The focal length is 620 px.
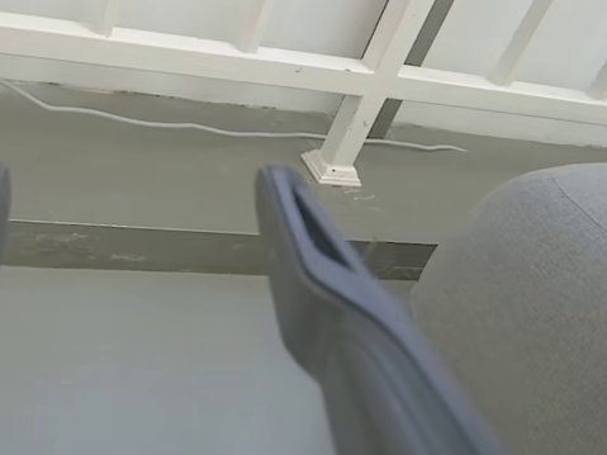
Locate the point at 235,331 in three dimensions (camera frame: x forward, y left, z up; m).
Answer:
(0.785, 0.083, -0.126)

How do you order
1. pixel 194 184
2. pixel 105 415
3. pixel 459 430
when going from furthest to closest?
1. pixel 194 184
2. pixel 105 415
3. pixel 459 430

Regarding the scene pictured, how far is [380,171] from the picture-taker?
1061 millimetres

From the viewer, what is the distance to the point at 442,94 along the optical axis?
3.120 ft

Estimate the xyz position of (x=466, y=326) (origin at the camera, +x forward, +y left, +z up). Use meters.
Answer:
(0.676, -0.148, -0.091)

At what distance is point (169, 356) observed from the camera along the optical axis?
0.715m

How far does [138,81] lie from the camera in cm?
99.6

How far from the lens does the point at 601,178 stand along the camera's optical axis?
65.8 centimetres

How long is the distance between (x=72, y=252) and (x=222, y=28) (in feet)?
1.554

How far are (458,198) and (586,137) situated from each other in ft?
1.488

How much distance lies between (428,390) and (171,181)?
0.790 m

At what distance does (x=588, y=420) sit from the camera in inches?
22.44

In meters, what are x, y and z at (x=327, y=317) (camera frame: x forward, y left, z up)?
(0.087, -0.003, -0.012)

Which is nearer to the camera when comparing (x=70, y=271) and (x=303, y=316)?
(x=303, y=316)

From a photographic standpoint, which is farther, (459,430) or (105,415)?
(105,415)

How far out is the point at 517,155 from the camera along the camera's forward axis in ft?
4.273

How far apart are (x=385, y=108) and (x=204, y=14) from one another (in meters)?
0.365

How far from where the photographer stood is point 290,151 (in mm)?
1017

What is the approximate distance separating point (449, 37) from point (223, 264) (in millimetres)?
594

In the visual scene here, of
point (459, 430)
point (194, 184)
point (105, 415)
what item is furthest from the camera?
point (194, 184)

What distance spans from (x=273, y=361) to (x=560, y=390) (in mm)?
297

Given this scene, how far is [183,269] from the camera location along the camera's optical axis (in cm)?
81.5

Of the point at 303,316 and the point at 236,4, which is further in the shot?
the point at 236,4
